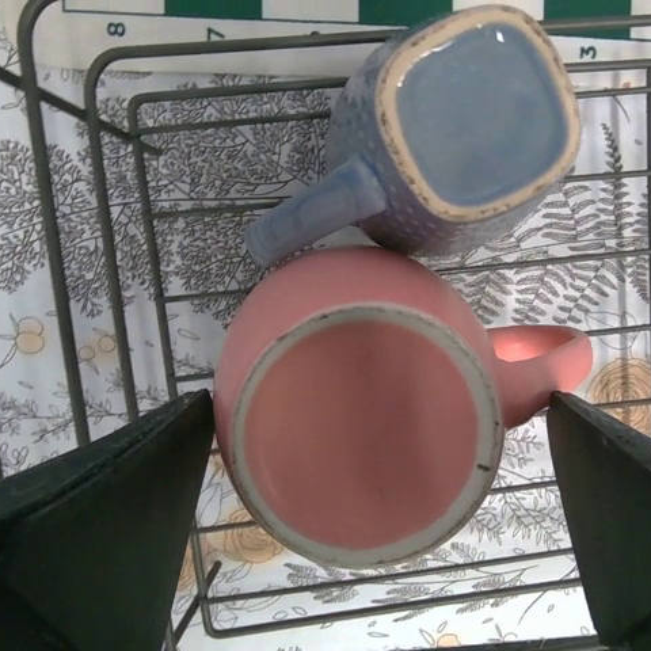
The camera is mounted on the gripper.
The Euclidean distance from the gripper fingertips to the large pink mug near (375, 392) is 1.0 inches.
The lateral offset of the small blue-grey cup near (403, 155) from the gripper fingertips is 0.2 inches to the right.
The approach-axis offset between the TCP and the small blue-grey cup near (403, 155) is 1.3 inches.
